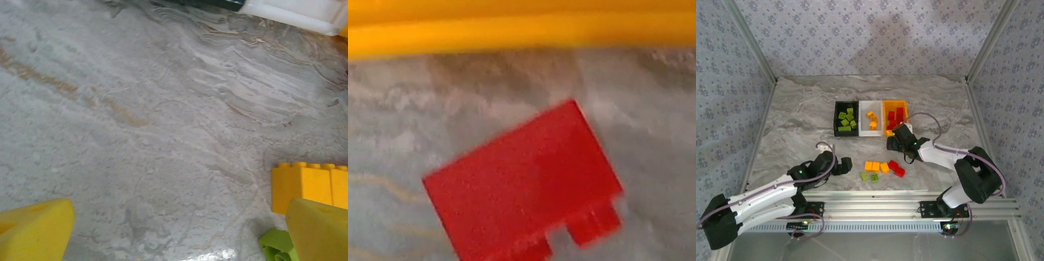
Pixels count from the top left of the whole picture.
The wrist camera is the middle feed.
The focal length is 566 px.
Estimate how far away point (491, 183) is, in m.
0.100
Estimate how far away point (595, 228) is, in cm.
10.0
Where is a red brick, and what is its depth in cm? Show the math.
Position in the image: (520, 185)
Edge pixels: (449, 238), (607, 157)
Span in pixels = √((607 - 449)² + (238 - 157)²) = 178 px
True span ≈ 3.1 cm
Depth = focal length × true span / span in pixels = 566 × 3.1 / 178 = 9.9 cm
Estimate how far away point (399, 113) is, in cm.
13.8
